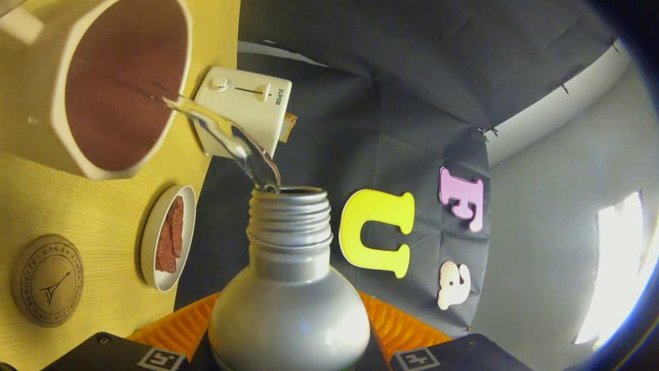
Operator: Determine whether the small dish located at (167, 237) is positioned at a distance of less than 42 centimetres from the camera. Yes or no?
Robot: yes
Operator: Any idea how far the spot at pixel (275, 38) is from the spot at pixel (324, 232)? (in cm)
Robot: 105.4 centimetres
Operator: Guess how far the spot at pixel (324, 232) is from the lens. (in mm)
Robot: 89 millimetres
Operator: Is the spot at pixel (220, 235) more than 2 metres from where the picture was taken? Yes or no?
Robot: no
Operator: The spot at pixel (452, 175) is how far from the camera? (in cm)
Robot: 107.4 centimetres
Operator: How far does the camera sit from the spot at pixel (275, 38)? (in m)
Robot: 0.858 metres
